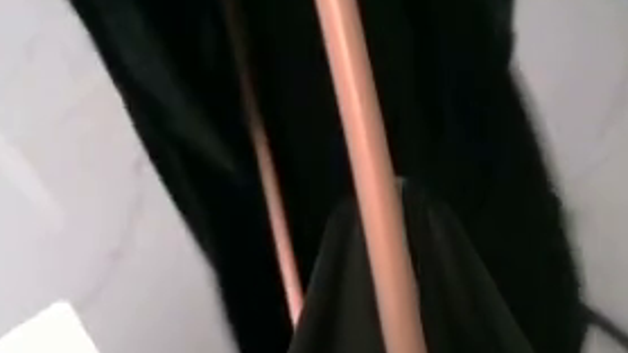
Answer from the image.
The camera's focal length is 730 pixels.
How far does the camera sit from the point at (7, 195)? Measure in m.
1.42 m
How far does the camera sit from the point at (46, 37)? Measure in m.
1.67 m
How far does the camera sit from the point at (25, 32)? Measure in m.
1.69 m
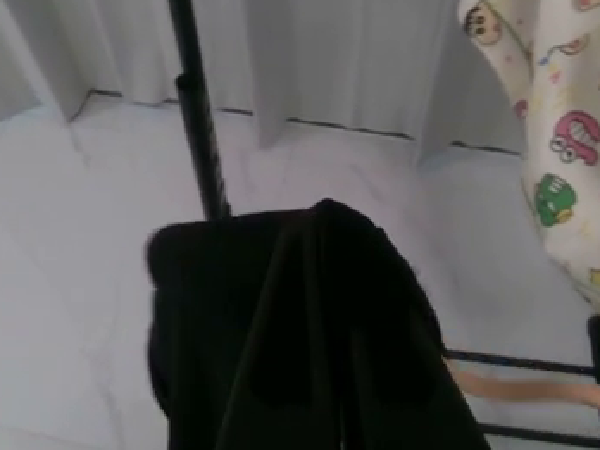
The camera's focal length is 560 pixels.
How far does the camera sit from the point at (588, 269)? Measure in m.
0.55 m
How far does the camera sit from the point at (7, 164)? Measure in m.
1.42 m
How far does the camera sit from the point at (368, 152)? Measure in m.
1.47 m
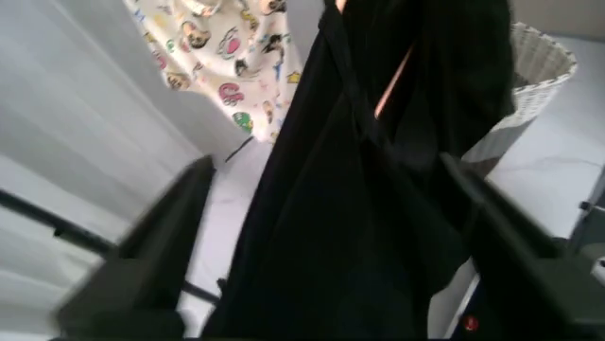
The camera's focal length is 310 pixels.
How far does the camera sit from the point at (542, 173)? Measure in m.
1.05 m
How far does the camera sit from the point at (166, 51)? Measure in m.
0.59 m
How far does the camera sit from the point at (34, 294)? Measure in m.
1.21 m
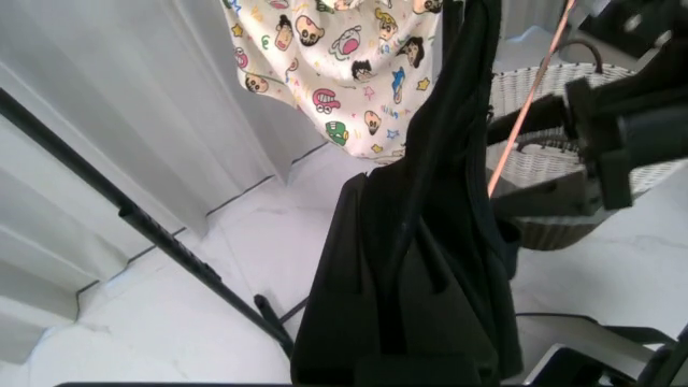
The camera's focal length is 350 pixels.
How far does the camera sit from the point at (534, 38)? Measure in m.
1.82 m
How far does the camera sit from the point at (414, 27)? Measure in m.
0.47 m
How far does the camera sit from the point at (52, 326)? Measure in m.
1.27 m
